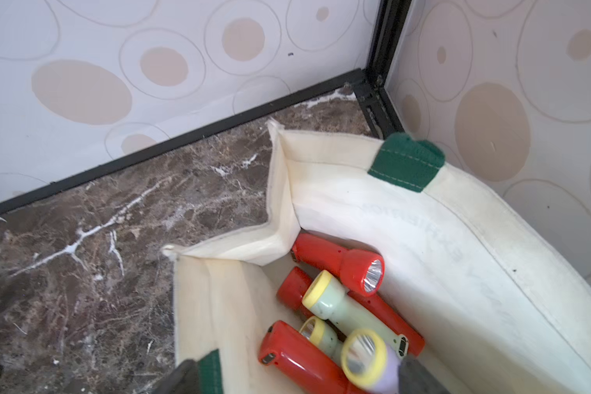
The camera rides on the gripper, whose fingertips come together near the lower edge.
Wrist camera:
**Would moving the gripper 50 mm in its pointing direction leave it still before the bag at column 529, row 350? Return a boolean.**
true

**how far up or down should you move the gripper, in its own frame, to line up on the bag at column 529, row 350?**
down by 70 mm

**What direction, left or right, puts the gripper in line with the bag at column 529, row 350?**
right

